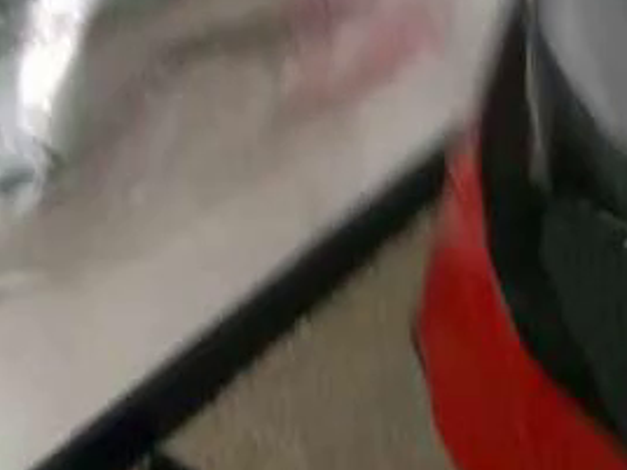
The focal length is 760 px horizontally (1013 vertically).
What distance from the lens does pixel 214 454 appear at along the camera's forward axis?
555mm

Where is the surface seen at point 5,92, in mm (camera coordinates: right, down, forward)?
(-144, -50, 334)

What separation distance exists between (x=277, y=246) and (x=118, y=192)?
0.691ft

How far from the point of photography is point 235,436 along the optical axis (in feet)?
1.85

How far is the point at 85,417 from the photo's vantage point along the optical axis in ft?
1.64

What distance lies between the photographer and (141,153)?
0.38m

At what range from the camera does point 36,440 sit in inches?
18.79

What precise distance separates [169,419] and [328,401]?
4.73 inches

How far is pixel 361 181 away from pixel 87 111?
1.005ft

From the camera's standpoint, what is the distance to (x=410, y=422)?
0.57m

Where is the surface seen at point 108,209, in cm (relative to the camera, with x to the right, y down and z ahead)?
(-10.7, -1.0, 38.3)

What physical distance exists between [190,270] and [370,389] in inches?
6.27

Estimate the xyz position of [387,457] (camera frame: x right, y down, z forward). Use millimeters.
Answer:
(49, 118, 555)

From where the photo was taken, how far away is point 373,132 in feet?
2.02

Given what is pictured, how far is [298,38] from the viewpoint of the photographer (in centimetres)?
40.6

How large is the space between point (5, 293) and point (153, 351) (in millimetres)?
167

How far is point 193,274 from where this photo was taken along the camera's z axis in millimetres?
523
